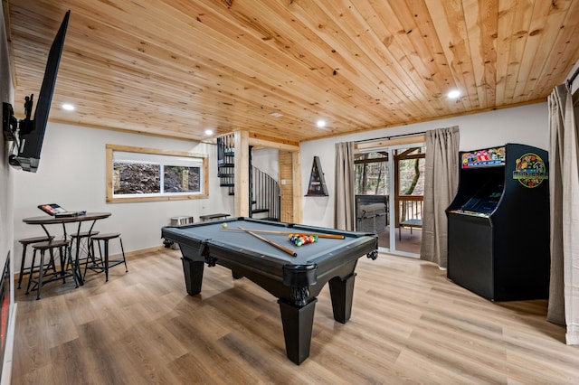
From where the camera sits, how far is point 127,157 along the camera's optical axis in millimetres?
4809

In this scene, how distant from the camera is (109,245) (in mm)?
4488

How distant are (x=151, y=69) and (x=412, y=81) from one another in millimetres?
2675

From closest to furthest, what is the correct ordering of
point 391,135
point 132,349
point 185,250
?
point 132,349 → point 185,250 → point 391,135

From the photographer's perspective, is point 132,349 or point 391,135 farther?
point 391,135

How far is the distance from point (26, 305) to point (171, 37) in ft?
10.9

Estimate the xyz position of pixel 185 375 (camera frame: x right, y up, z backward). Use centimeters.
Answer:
(-74, -129, -174)

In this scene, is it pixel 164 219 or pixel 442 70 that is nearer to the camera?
pixel 442 70

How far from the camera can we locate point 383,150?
4793 mm

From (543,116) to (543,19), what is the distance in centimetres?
236

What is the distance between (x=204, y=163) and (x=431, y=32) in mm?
5197

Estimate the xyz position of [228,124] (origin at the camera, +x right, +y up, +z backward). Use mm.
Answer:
(-1085, 1214, -4391)

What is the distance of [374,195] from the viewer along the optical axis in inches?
205

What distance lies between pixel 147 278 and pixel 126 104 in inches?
96.1

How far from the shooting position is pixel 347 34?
1842 mm

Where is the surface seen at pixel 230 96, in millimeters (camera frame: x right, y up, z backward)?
(-735, 1195, -3062)

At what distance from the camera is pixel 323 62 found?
2.25 meters

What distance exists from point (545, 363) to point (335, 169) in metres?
3.98

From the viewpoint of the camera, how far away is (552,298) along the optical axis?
2.37 meters

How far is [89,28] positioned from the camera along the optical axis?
173cm

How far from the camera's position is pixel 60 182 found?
403cm

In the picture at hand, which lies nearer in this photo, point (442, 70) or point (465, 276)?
point (442, 70)

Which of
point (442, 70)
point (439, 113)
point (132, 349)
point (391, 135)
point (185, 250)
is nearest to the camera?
point (132, 349)
